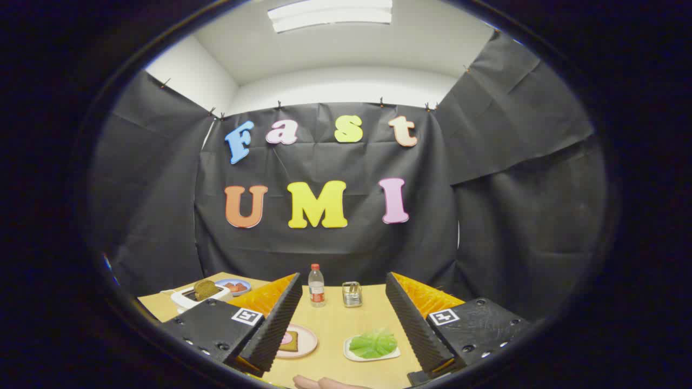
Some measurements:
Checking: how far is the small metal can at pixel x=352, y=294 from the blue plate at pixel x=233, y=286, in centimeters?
roughly 56.6 cm
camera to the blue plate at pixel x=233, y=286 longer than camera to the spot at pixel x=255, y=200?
no
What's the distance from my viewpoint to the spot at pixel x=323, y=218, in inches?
roughly 40.3 in
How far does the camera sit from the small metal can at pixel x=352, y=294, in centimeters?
roughly 59.3 cm
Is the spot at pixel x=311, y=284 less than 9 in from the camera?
no
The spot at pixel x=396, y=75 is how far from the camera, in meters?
roughly 1.356 m
